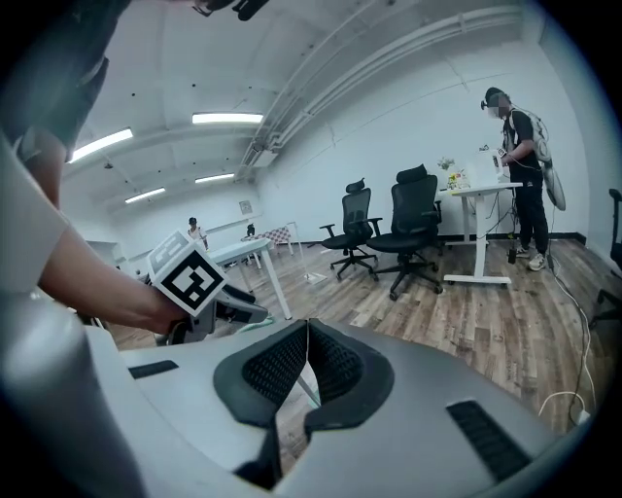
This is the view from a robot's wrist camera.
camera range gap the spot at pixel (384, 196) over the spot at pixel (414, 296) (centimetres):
128
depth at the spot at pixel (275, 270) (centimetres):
277
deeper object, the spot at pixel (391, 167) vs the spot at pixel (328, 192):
spot at pixel (328, 192)
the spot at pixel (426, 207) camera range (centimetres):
113
